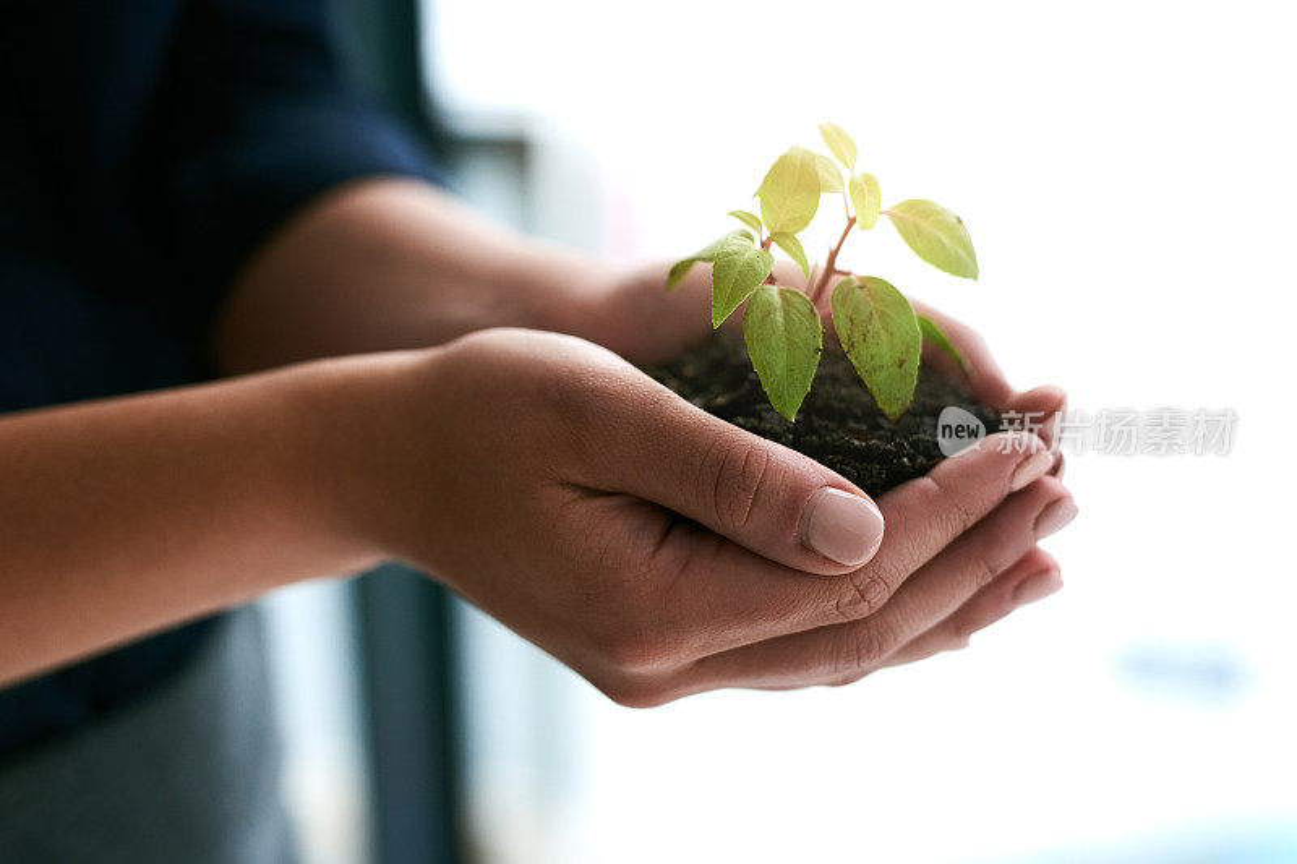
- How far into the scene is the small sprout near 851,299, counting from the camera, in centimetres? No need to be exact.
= 35
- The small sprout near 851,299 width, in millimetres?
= 58
